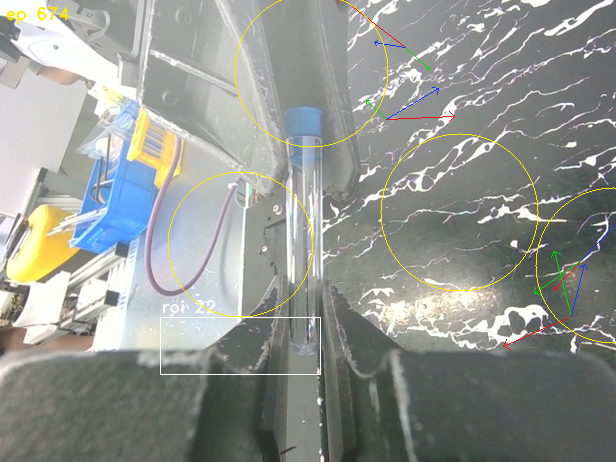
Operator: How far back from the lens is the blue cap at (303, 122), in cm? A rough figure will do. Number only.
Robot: 13
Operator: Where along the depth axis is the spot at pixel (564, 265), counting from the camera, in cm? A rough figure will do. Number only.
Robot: 27
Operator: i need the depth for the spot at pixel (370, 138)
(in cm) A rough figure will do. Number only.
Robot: 45
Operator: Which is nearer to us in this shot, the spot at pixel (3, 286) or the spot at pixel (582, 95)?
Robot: spot at pixel (582, 95)
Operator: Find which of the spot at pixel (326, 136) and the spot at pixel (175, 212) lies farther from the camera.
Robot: spot at pixel (175, 212)
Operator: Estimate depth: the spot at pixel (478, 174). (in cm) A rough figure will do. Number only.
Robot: 34
